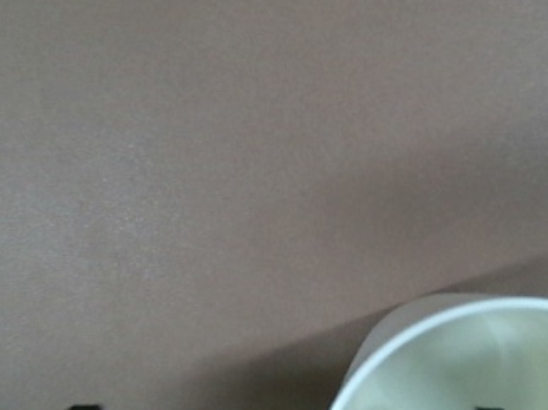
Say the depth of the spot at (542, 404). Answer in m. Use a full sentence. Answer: The range from the camera to the spot at (542, 404) is 0.188 metres.
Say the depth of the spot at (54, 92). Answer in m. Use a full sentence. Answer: The range from the camera to the spot at (54, 92) is 0.215 metres.
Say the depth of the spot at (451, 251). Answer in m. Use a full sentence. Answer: The range from the camera to the spot at (451, 251) is 0.202 metres.
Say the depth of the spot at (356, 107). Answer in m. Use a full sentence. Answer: The range from the camera to the spot at (356, 107) is 0.205 metres.
